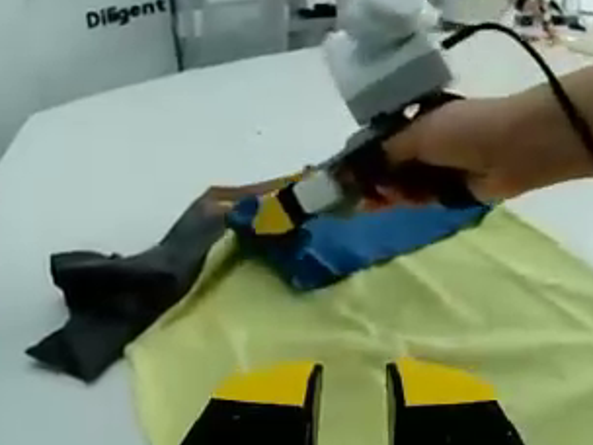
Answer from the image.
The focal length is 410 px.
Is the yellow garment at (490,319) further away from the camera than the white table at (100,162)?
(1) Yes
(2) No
(2)
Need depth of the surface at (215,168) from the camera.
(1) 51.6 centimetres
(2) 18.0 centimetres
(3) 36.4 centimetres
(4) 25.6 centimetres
(1)
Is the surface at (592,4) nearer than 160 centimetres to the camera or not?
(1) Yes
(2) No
(2)
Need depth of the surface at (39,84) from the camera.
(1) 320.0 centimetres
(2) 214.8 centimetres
(2)
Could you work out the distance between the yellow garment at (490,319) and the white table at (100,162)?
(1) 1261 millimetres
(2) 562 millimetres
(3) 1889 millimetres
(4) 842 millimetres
(2)
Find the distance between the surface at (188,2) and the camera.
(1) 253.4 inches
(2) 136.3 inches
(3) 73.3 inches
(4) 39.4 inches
(3)
